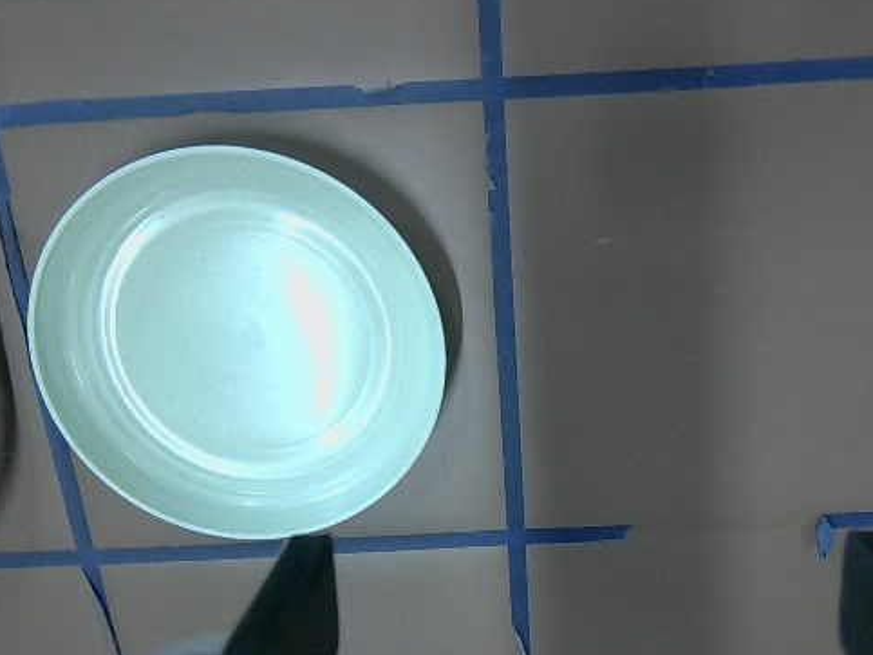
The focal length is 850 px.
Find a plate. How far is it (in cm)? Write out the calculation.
Pixel: (241, 359)
Endpoints: (29, 341), (443, 341)
Apparent size = 443 - 29 = 414 px
True size ≈ 19.5 cm
Depth = focal length · true size / apparent size = 850 · 19.5 / 414 = 40.0 cm
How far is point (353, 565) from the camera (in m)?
0.469
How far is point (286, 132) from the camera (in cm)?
39.2
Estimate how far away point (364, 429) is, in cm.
42.9
